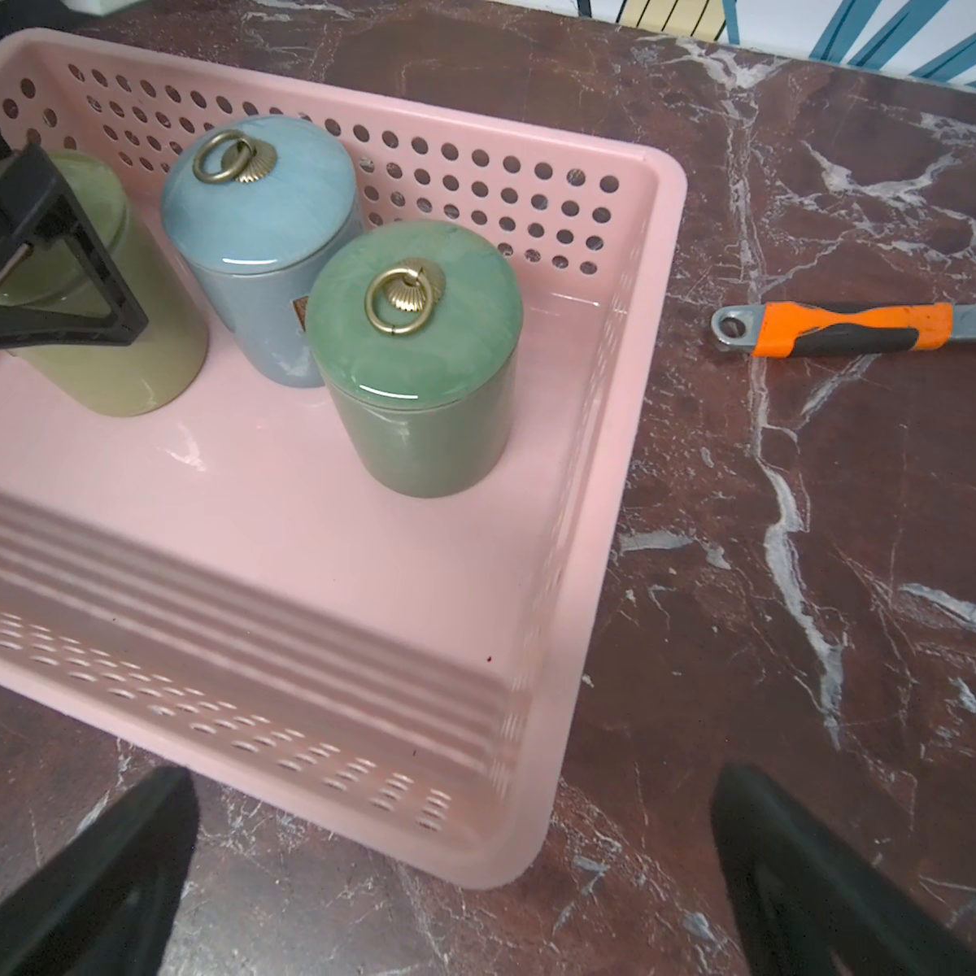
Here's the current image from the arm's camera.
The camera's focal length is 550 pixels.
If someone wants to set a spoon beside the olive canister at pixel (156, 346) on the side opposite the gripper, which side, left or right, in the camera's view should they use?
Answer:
Left
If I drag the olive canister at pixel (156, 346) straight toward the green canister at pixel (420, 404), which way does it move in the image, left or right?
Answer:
Right
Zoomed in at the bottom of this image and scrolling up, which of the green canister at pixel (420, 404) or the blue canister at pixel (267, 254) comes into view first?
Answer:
The green canister
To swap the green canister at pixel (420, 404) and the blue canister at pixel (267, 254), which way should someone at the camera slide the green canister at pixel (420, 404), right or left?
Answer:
Left
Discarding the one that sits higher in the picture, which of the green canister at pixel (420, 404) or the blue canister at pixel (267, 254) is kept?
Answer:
The green canister
